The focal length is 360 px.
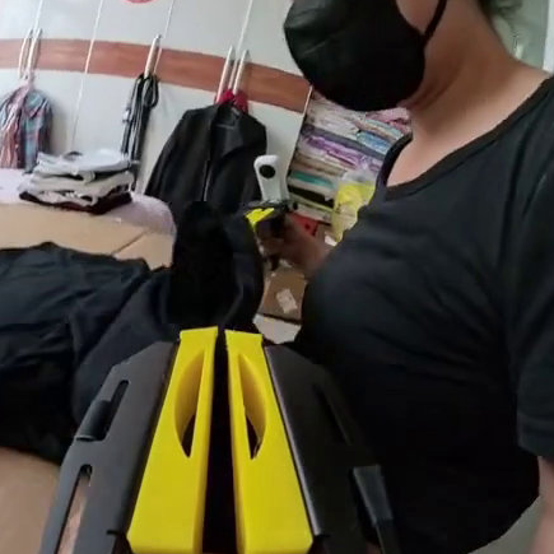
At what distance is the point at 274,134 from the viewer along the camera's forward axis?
2339 millimetres

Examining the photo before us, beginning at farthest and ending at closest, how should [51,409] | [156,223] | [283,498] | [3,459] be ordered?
[156,223]
[51,409]
[3,459]
[283,498]

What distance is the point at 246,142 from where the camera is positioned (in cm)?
217.9

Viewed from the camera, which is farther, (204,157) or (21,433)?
(204,157)

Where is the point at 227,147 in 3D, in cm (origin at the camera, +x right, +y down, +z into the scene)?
(-29.0, -82.6, 219.9)

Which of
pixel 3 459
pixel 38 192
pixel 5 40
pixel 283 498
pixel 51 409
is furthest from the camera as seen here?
pixel 5 40

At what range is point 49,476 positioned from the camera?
0.725 feet

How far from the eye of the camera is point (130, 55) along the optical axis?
211.5 centimetres

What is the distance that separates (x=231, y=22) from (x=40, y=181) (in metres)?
1.801

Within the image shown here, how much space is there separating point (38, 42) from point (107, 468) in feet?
10.362

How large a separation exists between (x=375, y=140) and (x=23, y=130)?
2491 mm

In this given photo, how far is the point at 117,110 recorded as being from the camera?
221.6 cm

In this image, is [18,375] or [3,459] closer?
[3,459]

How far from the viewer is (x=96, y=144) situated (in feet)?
7.444

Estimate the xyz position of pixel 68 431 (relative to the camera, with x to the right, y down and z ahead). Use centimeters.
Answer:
(-19.1, 14.0, 27.1)

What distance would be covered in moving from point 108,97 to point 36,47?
0.787 meters

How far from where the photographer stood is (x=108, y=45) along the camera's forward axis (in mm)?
2077

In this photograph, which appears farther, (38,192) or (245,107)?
(245,107)

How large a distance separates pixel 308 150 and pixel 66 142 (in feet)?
5.709

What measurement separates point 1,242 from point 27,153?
6.623 feet

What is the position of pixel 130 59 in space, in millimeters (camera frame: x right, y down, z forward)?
(-926, -1546, 2121)

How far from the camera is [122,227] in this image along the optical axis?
38.78 inches

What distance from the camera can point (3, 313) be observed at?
38.3 cm
